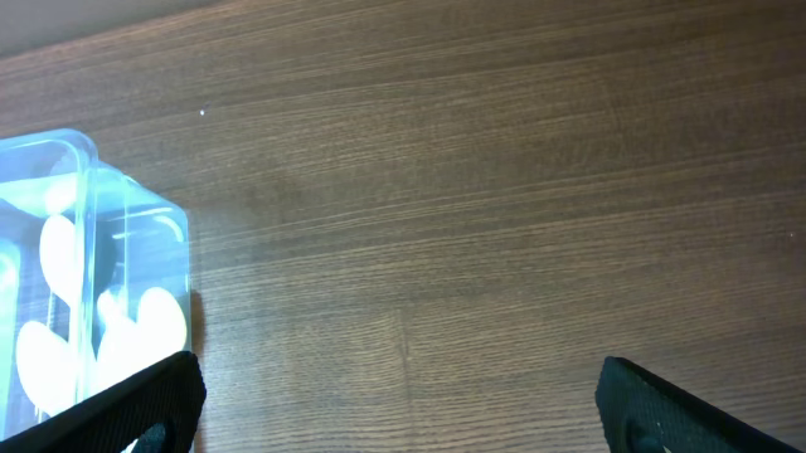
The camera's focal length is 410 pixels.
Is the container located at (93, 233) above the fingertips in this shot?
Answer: Yes.
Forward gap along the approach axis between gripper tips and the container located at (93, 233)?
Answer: 17.4 centimeters more.
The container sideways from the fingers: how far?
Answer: It comes to 20.9 centimeters left.
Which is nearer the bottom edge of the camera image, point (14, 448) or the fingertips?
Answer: Point (14, 448) is nearer the bottom of the camera image than the fingertips.
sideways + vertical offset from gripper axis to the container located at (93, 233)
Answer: Move the gripper 20.9 centimeters left and 4.8 centimeters down.
